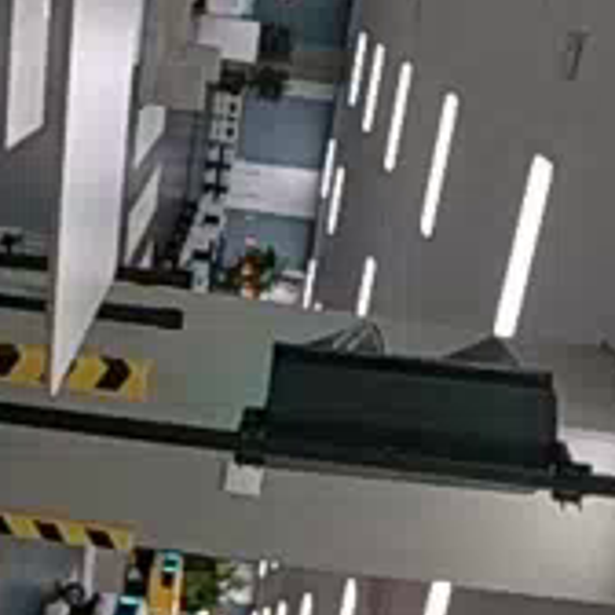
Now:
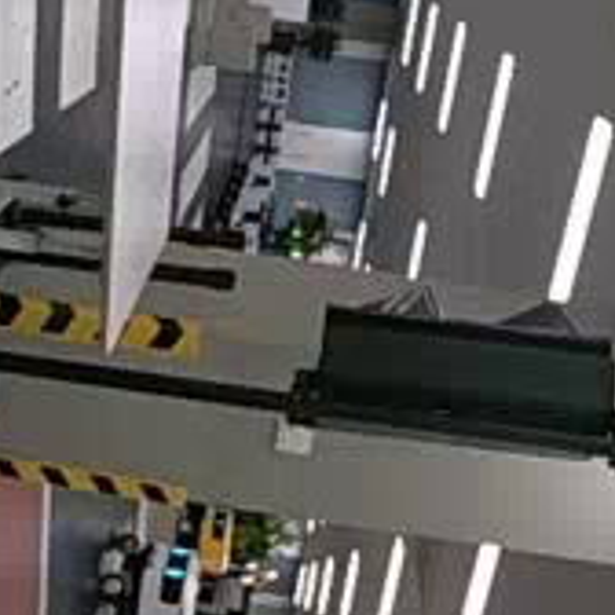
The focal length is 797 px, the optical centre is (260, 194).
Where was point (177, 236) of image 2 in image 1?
[125, 275]
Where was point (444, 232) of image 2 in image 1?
[392, 269]
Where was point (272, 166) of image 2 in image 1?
[222, 205]
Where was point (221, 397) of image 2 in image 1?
[168, 437]
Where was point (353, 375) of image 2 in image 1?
[300, 412]
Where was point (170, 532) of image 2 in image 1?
[117, 581]
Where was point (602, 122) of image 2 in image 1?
[542, 161]
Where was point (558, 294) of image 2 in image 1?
[502, 329]
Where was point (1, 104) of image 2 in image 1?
out of view
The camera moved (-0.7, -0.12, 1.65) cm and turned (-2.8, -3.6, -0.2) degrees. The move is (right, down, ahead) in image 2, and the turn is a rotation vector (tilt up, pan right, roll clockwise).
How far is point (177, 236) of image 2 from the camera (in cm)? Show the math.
Same point in image 1: (125, 275)
Lens distortion: small
Corrected for the turn = (125, 275) rotated by (2.8, 3.6, 0.2) degrees = (176, 235)
Disparity in x = 176 - 177 = -1 px, too small to triangulate
Depth ≈ 302.4 cm
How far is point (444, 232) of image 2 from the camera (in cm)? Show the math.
Same point in image 1: (392, 269)
Lens distortion: small
Corrected for the turn = (392, 269) rotated by (2.8, 3.6, 0.2) degrees = (443, 231)
Disparity in x = 443 - 444 = -1 px, too small to triangulate
Depth ≈ 784.1 cm
